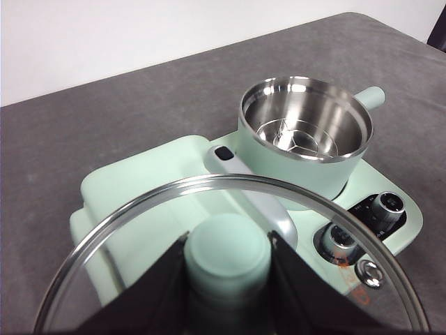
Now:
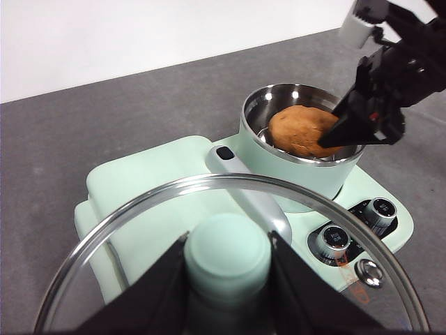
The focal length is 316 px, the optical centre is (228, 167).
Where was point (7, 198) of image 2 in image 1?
[1, 208]
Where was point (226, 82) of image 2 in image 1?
[223, 77]
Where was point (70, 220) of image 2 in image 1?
[66, 229]
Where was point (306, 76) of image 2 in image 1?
[305, 66]
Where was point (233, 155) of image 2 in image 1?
[232, 155]
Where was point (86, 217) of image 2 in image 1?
[81, 226]
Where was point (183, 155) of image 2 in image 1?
[180, 156]
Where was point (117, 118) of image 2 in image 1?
[111, 119]
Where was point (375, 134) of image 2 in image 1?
moved
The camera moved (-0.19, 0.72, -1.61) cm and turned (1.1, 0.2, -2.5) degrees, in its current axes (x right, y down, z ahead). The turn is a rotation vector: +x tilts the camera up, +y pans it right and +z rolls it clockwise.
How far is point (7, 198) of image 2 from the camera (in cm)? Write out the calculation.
Match in image 1: (1, 208)
Lens distortion: small
With the camera's turn undone = (1, 208) rotated by (-1.1, -0.2, 2.5) degrees = (-3, 204)
Disparity in x = -3 - 7 = -10 px
Pixels from centre = -3 - 228 = -231 px
Depth = (focal length * move right - pixels from centre * move ahead) / disparity = (316 * (-0.19) - (-231) * (-1.61)) / (-10) = (-60.04 - 371.91) / (-10) = -431.95 / (-10) = 43.2 cm
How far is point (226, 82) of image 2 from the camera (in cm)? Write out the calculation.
Match in image 1: (223, 77)
Lens distortion: small
With the camera's turn undone = (223, 77) rotated by (-1.1, -0.2, 2.5) degrees = (226, 83)
Disparity in y = 83 - 82 = 1 px, too small to triangulate
Depth ~ 69.3 cm
